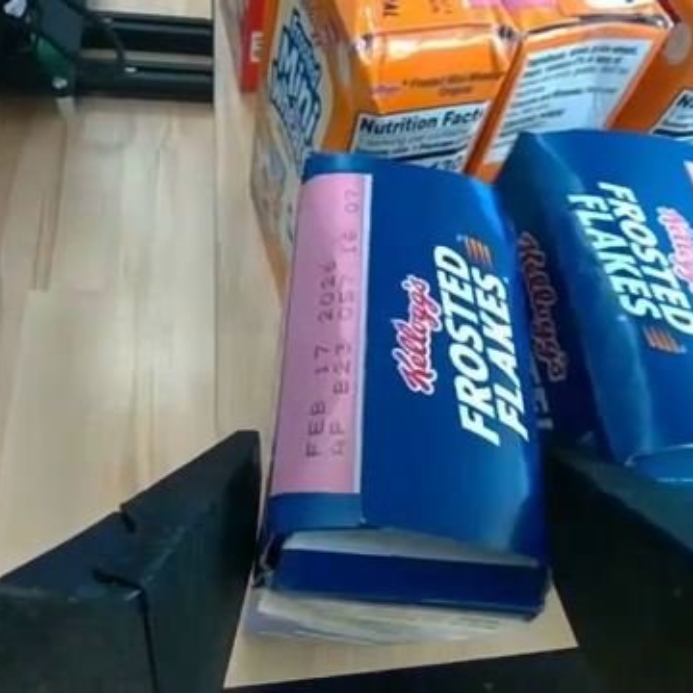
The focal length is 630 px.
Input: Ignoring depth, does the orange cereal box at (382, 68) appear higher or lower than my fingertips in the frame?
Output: higher
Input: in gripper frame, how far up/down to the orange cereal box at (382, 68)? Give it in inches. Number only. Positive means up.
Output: 2.5
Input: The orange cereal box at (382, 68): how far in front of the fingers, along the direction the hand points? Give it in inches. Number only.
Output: 2.0
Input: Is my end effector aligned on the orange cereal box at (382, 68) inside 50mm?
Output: no
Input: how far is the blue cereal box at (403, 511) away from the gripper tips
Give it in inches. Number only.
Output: 1.2
